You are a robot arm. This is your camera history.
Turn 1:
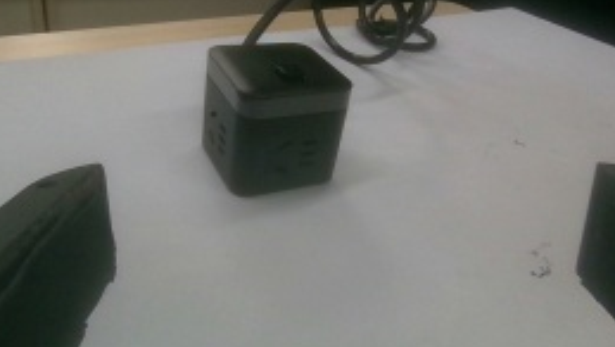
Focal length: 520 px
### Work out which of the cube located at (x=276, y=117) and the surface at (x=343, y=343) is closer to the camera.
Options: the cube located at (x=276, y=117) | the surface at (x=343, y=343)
the surface at (x=343, y=343)

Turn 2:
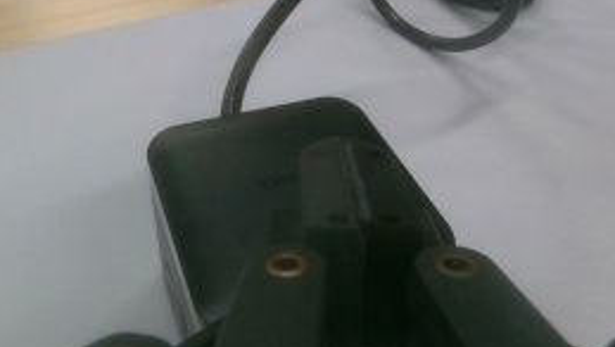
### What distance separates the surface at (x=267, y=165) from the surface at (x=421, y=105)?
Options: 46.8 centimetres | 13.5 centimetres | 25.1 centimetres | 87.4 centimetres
13.5 centimetres

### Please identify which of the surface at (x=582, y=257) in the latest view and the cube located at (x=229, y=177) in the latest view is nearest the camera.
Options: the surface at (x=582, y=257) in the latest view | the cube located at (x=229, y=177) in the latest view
the cube located at (x=229, y=177) in the latest view

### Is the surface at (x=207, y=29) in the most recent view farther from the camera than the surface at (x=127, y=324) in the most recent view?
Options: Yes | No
Yes

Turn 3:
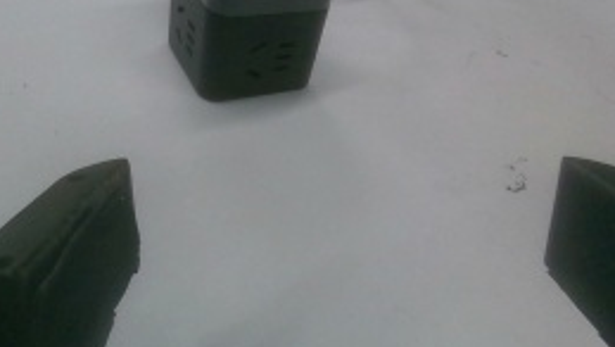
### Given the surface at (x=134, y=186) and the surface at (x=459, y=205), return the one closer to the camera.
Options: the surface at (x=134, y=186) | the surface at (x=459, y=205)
the surface at (x=134, y=186)

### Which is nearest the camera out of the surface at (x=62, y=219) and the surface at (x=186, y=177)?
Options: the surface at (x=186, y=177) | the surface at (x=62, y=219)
the surface at (x=62, y=219)

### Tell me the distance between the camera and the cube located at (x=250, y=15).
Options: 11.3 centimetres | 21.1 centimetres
21.1 centimetres

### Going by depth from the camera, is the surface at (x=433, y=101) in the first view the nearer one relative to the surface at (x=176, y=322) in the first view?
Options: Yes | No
No

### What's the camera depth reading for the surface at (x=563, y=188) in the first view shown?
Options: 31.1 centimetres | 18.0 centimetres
31.1 centimetres

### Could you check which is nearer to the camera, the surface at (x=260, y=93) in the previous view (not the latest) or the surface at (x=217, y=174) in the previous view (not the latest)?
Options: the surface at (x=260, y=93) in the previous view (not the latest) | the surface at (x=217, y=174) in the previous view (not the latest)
the surface at (x=217, y=174) in the previous view (not the latest)

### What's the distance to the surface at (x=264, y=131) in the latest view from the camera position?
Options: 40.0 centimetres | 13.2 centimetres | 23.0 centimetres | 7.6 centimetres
23.0 centimetres

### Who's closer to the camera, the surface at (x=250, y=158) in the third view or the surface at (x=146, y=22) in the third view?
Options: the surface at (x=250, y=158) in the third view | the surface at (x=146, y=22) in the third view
the surface at (x=250, y=158) in the third view

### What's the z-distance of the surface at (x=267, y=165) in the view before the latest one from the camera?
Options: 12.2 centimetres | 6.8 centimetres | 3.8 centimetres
12.2 centimetres

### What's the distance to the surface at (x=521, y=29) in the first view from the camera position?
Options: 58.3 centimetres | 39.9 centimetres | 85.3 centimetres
58.3 centimetres

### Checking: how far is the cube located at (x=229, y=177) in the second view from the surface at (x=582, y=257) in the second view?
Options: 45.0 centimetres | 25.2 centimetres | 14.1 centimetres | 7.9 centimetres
14.1 centimetres

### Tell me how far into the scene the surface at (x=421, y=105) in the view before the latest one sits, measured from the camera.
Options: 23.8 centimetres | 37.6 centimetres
23.8 centimetres

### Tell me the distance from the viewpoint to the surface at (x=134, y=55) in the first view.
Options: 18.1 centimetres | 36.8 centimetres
36.8 centimetres

